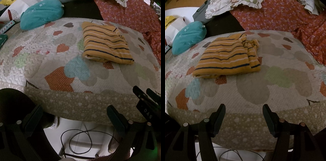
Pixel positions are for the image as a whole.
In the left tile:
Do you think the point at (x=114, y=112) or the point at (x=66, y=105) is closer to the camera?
the point at (x=114, y=112)
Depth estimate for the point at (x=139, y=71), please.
258 mm
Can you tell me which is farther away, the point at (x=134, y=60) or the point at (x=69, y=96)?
the point at (x=134, y=60)
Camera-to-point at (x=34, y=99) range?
225 mm
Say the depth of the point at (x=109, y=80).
230 mm
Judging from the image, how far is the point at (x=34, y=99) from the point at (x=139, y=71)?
435 mm
